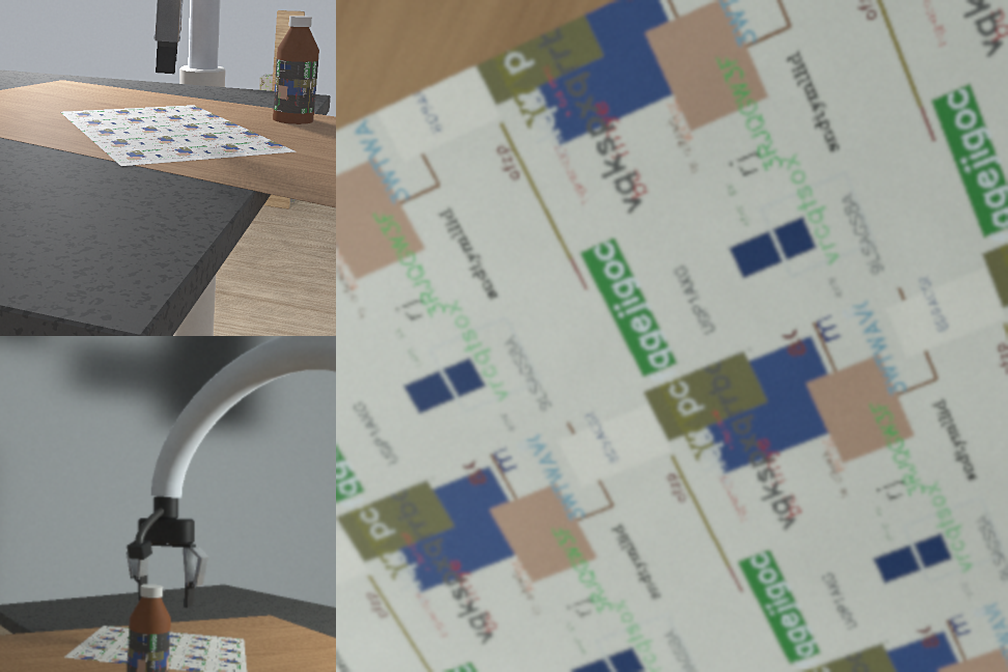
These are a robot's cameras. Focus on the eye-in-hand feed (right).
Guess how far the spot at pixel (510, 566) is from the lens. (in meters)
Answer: approximately 0.197 m
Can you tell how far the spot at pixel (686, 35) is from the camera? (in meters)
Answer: approximately 0.166 m
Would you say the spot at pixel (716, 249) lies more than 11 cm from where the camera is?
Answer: yes
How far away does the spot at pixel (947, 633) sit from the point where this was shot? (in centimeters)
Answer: approximately 18.8 cm
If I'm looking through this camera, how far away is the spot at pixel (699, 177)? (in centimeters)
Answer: approximately 17.2 cm
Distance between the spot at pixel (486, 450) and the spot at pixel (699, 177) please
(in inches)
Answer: approximately 2.3 in
